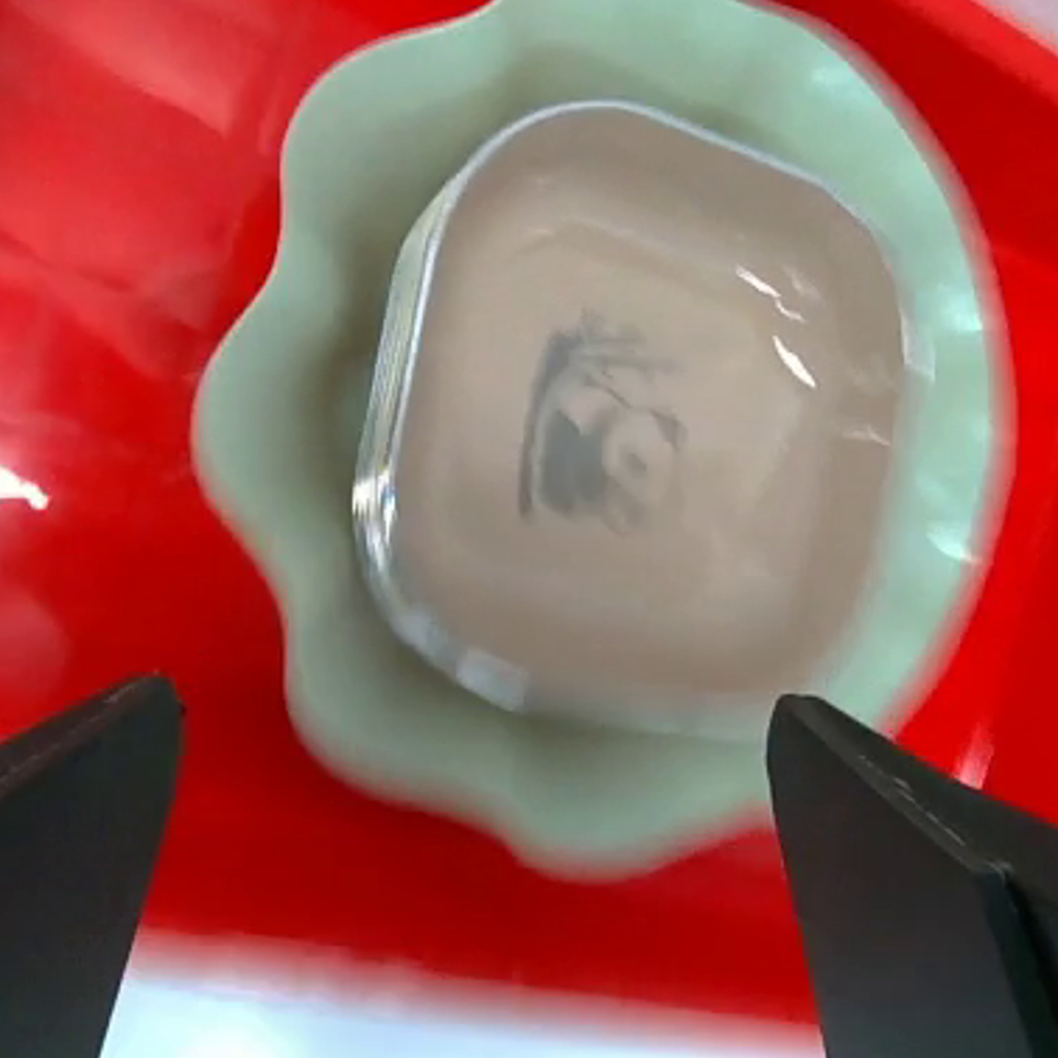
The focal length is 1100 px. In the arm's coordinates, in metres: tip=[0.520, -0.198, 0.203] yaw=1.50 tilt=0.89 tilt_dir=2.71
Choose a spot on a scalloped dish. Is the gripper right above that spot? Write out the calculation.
Scalloped dish: at (608, 60)
Spot straight below the gripper: (291, 626)
Error right in the picture ≈ 0.079 m
Error up in the picture ≈ 0.139 m
Picture right, in the arm's axes = (cos(yaw), sin(yaw)) = (cos(1.50), sin(1.50)) = (0.071, 0.997)
Picture up, in the arm's axes = (-sin(yaw), cos(yaw)) = (-0.997, 0.071)
Move = error right · picture right + error up · picture up = 0.079 · (0.071, 0.997) + 0.139 · (-0.997, 0.071) = (-0.133, 0.089) m
Goal = tip + move = (0.520, -0.198) + (-0.133, 0.089) = (0.387, -0.109) m
Length of the move = √((-0.133)² + 0.089²) = 0.160 m
Lined up (within 0.02 m)? 0.160 ≥ 0.02, so no
